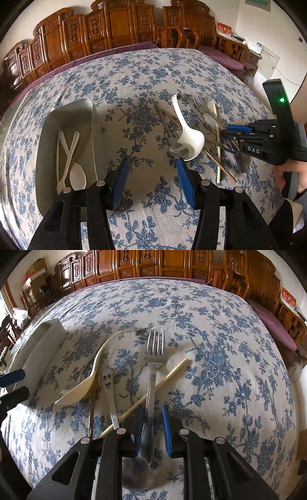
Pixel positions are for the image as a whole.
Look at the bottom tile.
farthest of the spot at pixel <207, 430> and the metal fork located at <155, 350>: the metal fork located at <155, 350>
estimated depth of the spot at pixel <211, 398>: 13cm
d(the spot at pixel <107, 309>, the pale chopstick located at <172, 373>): 25cm
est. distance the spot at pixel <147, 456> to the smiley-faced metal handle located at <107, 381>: 10cm
